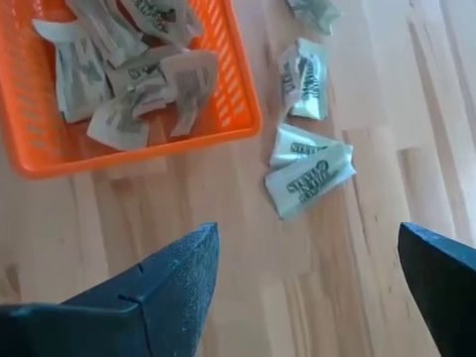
For a robot that picked up the orange tray at pixel [52, 148], which way would it carry it to reach the sweetener packet at pixel [300, 144], left or right in the frame?
Right.

Based on this camera view, which vertical direction (up or down) moves the gripper toward the orange tray at pixel [52, 148]?
Up.

Does a forward translation of 7 inches carry the gripper's fingertips past the point level with the sweetener packet at pixel [300, 144]? Yes or no?
Yes.

